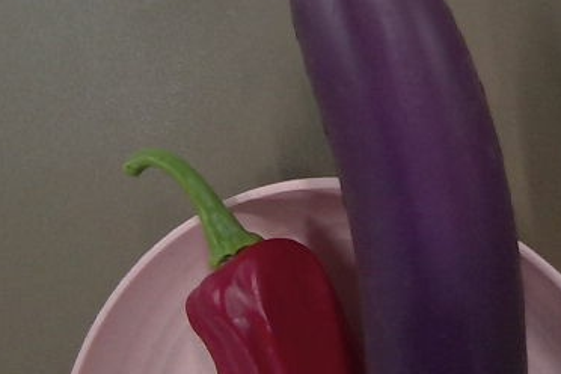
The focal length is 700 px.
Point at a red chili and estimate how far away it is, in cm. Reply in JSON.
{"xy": [278, 353], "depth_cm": 19.2}
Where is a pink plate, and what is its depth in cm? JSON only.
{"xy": [142, 368], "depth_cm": 24.4}
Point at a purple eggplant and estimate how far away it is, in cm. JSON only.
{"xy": [429, 187], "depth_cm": 12.8}
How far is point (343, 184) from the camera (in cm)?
14.1
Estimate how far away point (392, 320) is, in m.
0.13
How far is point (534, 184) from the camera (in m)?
0.22
